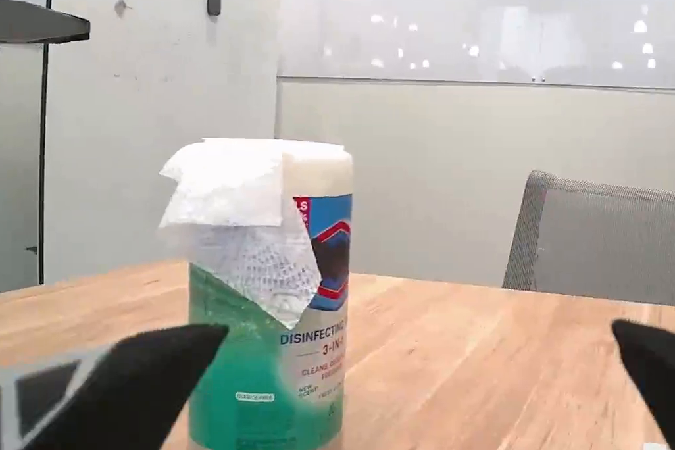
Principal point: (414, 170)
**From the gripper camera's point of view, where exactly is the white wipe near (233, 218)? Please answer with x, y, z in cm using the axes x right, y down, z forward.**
(-10.3, 3.1, 36.2)

